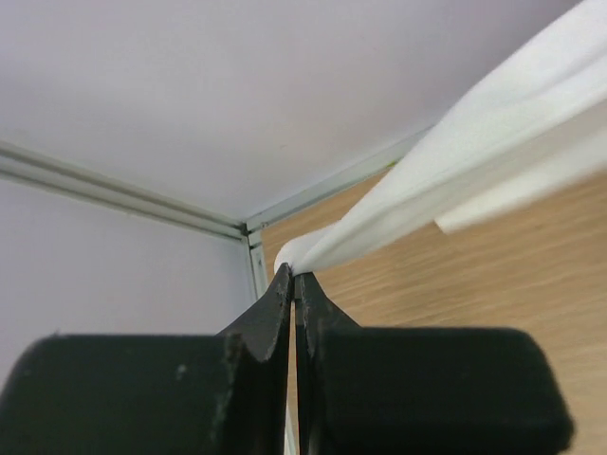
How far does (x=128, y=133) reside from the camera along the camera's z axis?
1.379ft

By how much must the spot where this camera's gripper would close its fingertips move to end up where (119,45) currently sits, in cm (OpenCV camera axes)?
(-15.8, -17.8, 17.1)

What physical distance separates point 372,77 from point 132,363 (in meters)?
0.427

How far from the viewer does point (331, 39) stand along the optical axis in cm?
35.4

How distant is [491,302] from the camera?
41.7 centimetres

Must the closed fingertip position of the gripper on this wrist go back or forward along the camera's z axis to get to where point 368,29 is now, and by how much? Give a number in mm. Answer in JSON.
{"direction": "forward", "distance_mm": 202}

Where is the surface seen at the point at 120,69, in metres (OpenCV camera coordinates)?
(-0.170, -0.148, 0.342)

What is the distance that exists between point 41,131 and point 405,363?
47.7cm

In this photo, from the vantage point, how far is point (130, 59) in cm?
33.4

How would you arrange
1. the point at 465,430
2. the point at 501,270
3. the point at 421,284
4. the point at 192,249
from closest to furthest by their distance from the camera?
the point at 465,430 → the point at 501,270 → the point at 421,284 → the point at 192,249

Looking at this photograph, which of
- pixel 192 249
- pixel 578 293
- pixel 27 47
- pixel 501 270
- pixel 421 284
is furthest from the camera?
pixel 192 249

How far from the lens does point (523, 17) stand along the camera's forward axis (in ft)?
1.213

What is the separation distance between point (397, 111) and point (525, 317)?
282 mm

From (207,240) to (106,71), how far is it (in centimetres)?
33.5

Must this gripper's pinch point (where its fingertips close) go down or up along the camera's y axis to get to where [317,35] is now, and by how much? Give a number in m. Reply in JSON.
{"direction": "up", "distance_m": 0.201}

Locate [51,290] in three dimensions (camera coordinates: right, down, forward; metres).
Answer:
(-0.278, 0.067, 0.406)

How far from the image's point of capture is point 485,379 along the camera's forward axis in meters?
0.032

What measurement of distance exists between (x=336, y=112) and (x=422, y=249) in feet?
0.668

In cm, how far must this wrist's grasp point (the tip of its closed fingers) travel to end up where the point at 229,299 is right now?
50.4

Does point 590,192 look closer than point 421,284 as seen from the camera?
Yes

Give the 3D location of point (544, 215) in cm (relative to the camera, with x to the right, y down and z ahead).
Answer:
(26.4, -1.5, 40.6)

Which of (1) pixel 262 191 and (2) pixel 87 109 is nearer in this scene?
(2) pixel 87 109

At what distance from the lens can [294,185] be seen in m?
0.595

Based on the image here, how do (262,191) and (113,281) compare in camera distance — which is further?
(262,191)

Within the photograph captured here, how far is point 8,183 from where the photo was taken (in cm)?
40.7

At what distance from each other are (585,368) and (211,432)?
45.0cm

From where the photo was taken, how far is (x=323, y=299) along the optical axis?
0.107 m
